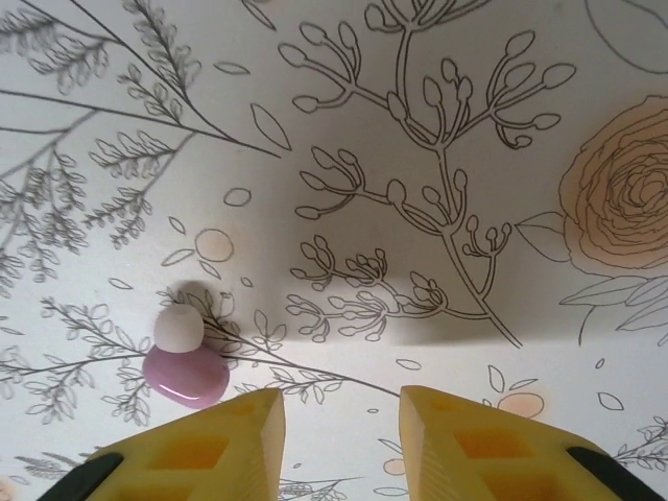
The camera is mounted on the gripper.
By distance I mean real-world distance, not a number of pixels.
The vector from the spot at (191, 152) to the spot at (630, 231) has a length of 9.8 centimeters.
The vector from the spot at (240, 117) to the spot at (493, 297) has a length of 7.1 centimeters.
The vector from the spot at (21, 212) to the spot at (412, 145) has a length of 9.1 centimeters.
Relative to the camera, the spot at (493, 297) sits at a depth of 9.9 centimeters.
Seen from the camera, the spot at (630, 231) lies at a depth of 9.0 centimeters.
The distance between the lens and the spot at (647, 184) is 8.5 centimeters.
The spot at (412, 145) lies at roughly 8.4 centimeters from the camera.
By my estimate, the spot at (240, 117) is 8.3 centimeters from the camera.
